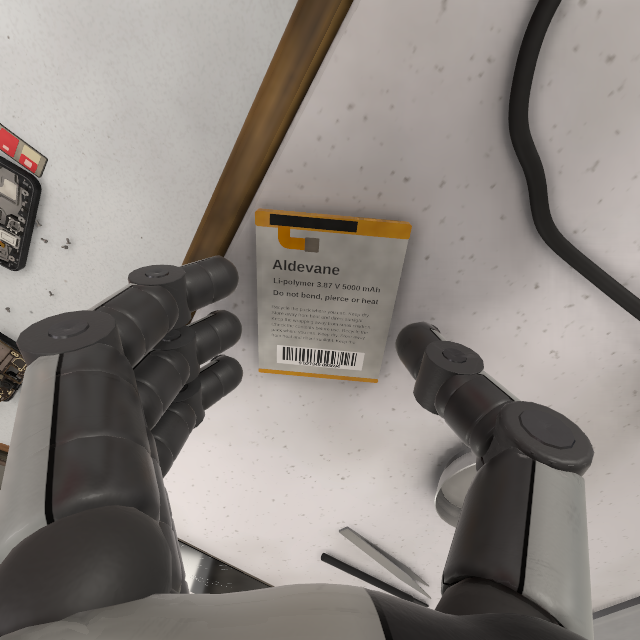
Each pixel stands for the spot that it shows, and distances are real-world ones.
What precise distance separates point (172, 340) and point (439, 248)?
0.370 ft

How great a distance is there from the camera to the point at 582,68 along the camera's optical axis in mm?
108

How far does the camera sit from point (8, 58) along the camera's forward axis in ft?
0.564

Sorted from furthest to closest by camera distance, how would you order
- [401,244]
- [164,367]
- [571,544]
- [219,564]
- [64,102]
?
[219,564] > [64,102] > [401,244] > [164,367] > [571,544]

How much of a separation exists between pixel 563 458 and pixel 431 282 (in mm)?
88

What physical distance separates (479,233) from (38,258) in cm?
28.1

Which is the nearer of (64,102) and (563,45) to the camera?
(563,45)

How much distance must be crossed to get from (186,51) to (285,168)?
0.103 m

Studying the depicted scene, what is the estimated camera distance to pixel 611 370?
0.553ft

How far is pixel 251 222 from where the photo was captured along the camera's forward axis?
139mm

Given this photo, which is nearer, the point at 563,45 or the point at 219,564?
the point at 563,45

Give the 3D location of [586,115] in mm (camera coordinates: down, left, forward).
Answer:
(-72, -94, 115)

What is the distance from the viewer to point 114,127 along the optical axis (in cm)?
18.6

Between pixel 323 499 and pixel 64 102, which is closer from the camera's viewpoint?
pixel 64 102

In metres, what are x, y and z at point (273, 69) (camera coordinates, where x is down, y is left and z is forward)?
(-0.087, 0.016, 0.112)

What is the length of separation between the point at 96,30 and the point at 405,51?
16.2 cm

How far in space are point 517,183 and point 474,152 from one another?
22mm

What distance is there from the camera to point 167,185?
200 millimetres

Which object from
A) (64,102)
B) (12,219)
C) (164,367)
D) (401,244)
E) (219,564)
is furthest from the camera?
(219,564)

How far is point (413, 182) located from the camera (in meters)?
0.128

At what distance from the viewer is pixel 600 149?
0.120 m

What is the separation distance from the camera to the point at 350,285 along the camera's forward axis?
14.7 centimetres

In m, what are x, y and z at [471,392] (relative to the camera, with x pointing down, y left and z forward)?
(0.022, -0.046, 0.098)
